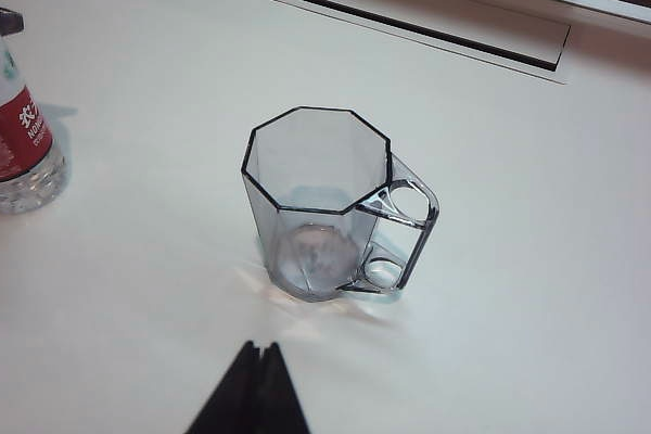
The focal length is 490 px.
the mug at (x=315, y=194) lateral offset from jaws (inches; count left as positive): -0.3
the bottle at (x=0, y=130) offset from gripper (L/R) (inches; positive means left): 7.3
